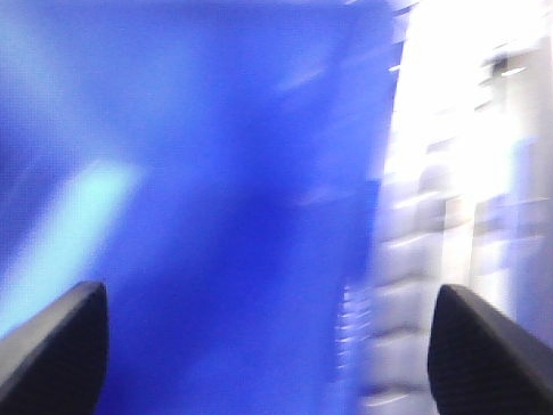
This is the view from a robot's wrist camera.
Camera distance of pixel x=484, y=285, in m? 0.352 metres
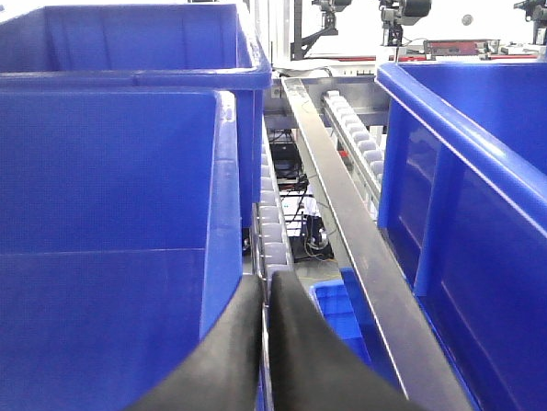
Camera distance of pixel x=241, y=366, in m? 0.075 metres
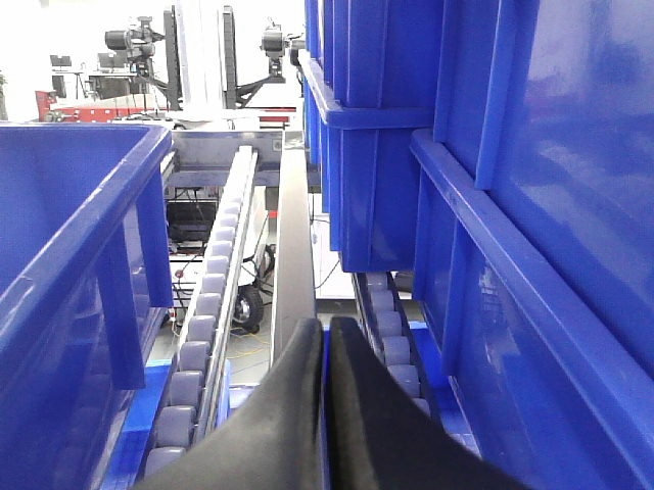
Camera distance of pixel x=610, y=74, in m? 0.189 metres
